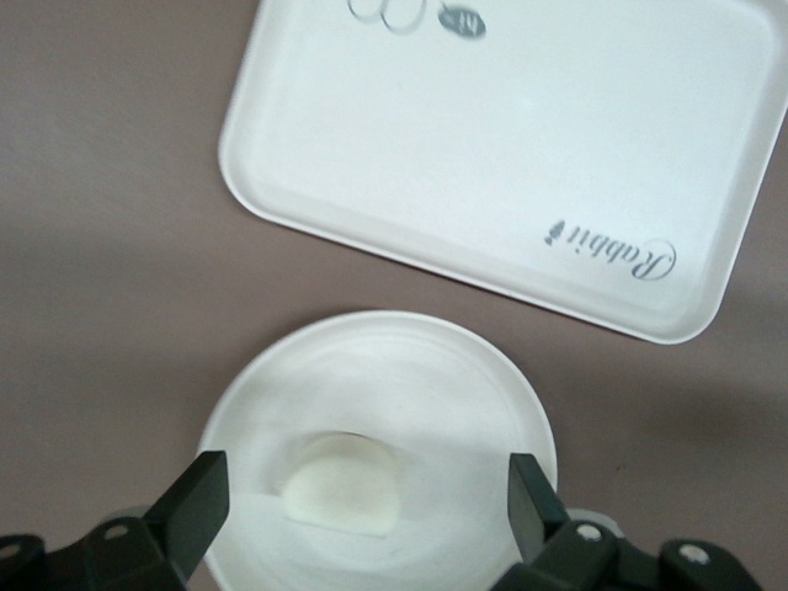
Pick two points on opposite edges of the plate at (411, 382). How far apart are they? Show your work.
Physical size ≈ 18.2 cm
Edges: (227, 450), (554, 450)
Apparent size = 554 - 227 = 327 px
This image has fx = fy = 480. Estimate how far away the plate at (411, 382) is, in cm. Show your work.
Distance = focal length × physical size / apparent size = 480 × 18.2 / 327 = 26.7 cm
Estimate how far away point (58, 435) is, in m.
0.256
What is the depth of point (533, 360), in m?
0.289
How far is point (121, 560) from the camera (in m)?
0.093
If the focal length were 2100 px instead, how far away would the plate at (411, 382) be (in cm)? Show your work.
Distance = focal length × physical size / apparent size = 2100 × 18.2 / 327 = 116.9 cm
